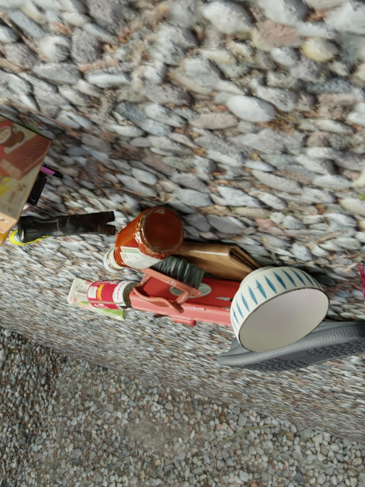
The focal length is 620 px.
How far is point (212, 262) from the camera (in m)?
0.779
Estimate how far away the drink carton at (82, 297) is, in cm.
124.8
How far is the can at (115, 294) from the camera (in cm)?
114.5
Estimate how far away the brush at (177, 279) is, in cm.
81.6
